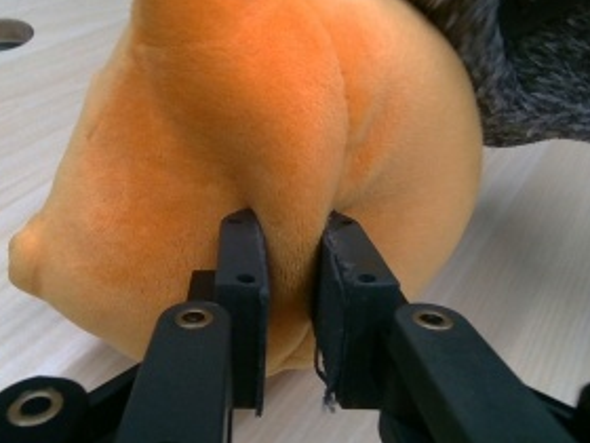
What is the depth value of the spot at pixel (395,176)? Roughly 10.8 cm.
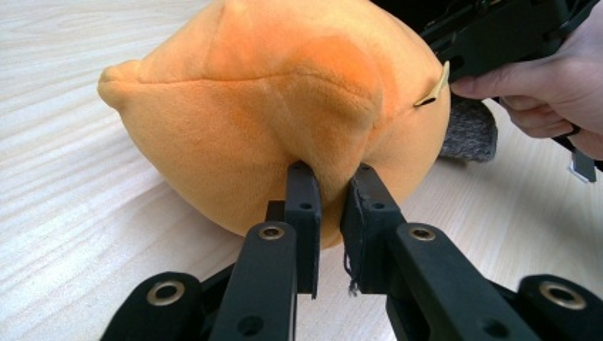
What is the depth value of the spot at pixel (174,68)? Roughly 9.9 cm.
